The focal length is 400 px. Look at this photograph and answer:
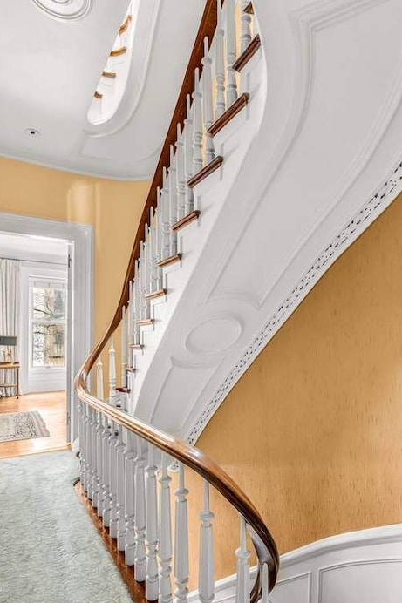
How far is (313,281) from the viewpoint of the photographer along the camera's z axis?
2.46 meters

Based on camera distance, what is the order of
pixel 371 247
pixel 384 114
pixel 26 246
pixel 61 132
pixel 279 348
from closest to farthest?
pixel 384 114 < pixel 371 247 < pixel 279 348 < pixel 61 132 < pixel 26 246

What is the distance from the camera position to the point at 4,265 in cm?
800

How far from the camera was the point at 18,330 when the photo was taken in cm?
800

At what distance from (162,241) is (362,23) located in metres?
1.53

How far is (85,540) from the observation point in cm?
208

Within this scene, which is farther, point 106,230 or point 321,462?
point 106,230

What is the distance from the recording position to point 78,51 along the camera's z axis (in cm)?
303

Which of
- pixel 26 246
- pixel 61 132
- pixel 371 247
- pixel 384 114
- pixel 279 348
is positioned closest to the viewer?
pixel 384 114

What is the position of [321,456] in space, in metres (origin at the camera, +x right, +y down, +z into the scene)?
(0.76, 0.98, 2.39)

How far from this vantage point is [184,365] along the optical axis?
2.87 metres

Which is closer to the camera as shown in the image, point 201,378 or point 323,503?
point 323,503

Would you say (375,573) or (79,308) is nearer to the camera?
(375,573)

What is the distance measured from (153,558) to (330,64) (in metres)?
2.11

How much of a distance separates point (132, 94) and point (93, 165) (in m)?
0.96

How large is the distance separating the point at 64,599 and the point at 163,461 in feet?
2.57

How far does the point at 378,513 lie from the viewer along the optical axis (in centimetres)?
197

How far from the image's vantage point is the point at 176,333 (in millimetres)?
2529

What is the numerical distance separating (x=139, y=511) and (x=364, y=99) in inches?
79.1

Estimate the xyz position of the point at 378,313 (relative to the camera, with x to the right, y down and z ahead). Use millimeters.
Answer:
(946, 70, 2094)

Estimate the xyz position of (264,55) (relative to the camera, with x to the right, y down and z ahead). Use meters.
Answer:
(0.24, -0.91, 1.57)

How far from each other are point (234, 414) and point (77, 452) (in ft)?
5.16

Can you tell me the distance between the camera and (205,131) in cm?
224
